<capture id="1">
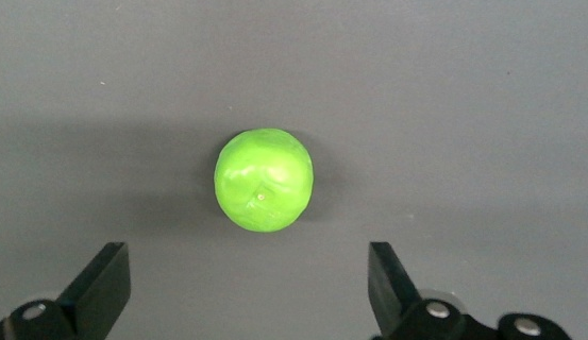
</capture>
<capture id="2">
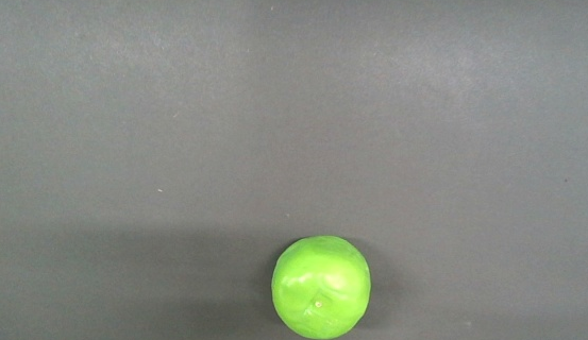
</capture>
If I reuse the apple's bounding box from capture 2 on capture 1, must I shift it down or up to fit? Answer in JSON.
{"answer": "up"}

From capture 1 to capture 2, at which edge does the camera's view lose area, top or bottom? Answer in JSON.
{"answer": "bottom"}

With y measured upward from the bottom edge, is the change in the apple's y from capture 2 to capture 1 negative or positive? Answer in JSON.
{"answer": "positive"}

